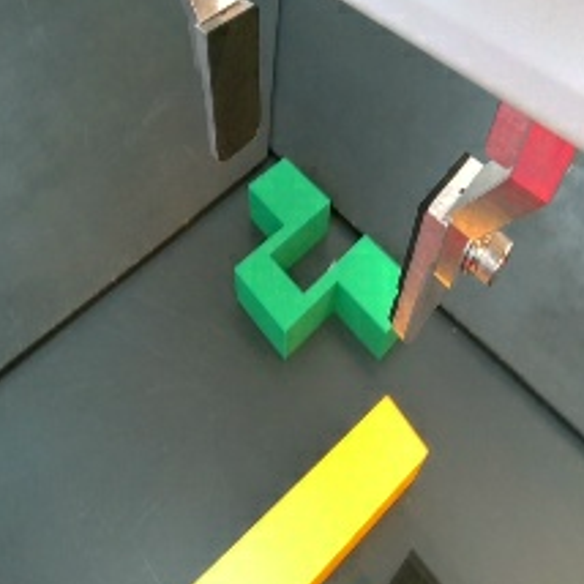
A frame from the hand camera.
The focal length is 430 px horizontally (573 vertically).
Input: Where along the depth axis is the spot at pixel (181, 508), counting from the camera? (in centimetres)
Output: around 27.9 cm
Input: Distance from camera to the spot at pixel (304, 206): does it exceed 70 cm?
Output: no
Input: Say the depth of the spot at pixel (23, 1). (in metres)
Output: around 0.305 m
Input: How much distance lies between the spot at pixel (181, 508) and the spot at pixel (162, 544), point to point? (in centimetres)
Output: around 2.0 cm
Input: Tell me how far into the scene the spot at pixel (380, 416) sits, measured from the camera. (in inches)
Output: around 10.8 in
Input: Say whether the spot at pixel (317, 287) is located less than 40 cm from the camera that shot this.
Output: yes
